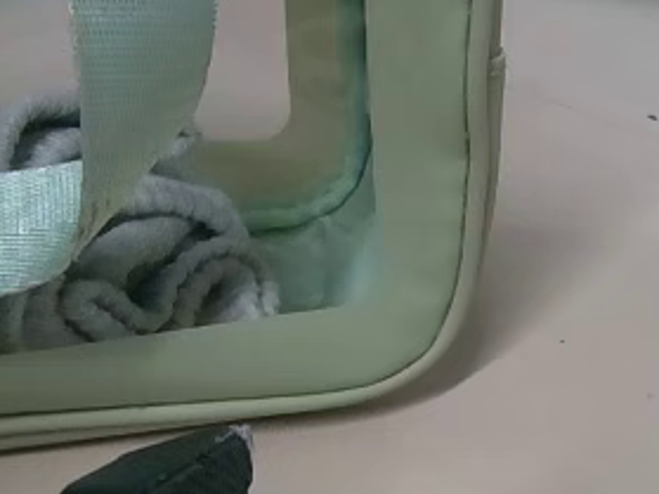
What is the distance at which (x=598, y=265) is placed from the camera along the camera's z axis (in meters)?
0.268

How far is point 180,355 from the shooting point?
208 mm

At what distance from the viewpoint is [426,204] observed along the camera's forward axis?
0.202 metres

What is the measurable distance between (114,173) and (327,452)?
0.259 ft

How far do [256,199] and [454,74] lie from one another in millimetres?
76

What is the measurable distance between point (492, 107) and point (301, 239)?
6.9 centimetres

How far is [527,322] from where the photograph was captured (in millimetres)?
246

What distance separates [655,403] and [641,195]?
0.100m

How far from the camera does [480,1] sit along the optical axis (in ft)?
0.595

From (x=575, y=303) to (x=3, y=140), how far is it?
0.146 metres

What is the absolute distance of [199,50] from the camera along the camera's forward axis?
0.558 feet

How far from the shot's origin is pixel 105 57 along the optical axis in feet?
0.535

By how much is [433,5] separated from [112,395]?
0.106 m

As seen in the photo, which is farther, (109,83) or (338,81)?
(338,81)

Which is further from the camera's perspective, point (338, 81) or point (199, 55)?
point (338, 81)

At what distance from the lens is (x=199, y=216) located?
0.215 metres

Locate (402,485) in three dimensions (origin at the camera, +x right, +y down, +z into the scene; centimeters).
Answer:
(1.6, 5.3, 20.3)

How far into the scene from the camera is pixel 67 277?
20.1cm

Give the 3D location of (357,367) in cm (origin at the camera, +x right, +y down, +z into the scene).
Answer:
(0.7, 2.8, 21.6)

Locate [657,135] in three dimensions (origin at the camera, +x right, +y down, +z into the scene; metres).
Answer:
(0.120, -0.041, 0.335)
